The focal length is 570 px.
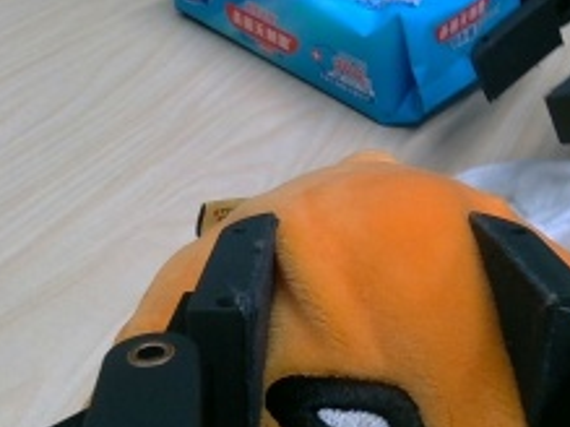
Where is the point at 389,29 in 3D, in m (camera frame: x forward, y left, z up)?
(0.276, -0.051, 0.090)

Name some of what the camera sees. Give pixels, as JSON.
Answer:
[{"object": "orange plush toy", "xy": [376, 235]}]

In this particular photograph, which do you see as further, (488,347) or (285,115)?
(285,115)

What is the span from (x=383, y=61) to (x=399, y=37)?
0.045ft

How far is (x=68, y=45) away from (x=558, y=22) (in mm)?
285

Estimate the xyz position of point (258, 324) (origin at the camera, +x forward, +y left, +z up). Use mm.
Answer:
(80, 4, -16)

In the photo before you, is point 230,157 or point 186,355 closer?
point 186,355

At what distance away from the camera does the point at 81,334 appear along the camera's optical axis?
0.213 m

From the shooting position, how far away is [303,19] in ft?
1.005

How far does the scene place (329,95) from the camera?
1.063 ft

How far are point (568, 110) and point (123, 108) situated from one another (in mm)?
228

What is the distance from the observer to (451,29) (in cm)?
28.9

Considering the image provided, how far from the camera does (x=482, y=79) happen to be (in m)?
0.211

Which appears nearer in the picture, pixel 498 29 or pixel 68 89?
pixel 498 29

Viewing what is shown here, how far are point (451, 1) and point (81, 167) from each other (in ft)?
0.669

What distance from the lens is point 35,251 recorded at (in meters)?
0.243

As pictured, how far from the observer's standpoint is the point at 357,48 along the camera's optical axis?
0.944 ft

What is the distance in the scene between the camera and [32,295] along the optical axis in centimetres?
22.6
